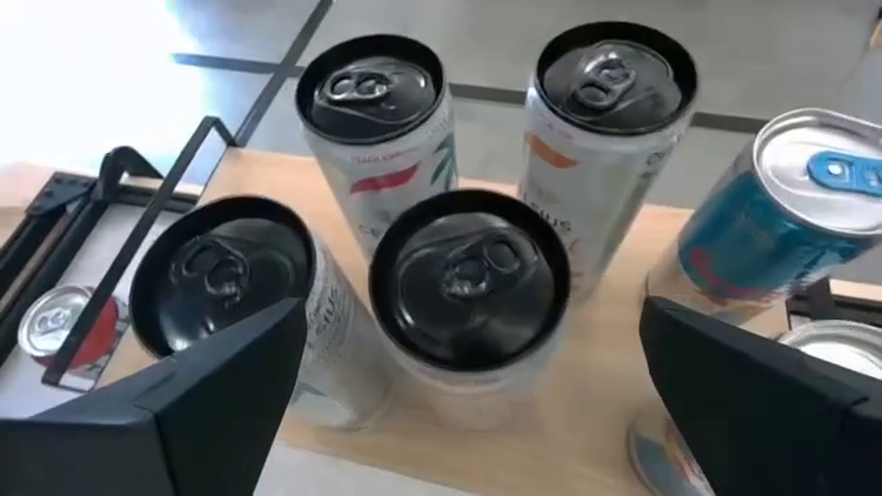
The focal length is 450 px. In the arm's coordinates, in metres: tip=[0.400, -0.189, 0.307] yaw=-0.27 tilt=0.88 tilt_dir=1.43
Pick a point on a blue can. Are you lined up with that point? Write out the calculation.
Blue can: pixel (780, 226)
Spot straight below the gripper: (483, 329)
Gap right in the image ~ 0.099 m
Gap up in the image ~ 0.043 m
Image right, in the arm's axes = (cos(yaw), sin(yaw)) = (cos(-0.27), sin(-0.27)) = (0.964, -0.267)
Image up, in the arm's axes = (-sin(yaw), cos(yaw)) = (0.267, 0.964)
Move = gap right * image right + gap up * image up = 0.099 * (0.964, -0.267) + 0.043 * (0.267, 0.964) = (0.107, 0.015) m
Target = tip + move = (0.400, -0.189) + (0.107, 0.015) = (0.507, -0.174) m
Distance to move = sqrt(0.107**2 + 0.015**2) = 0.108 m
Lined up (within 0.02 m)? 0.108 >= 0.02, so no
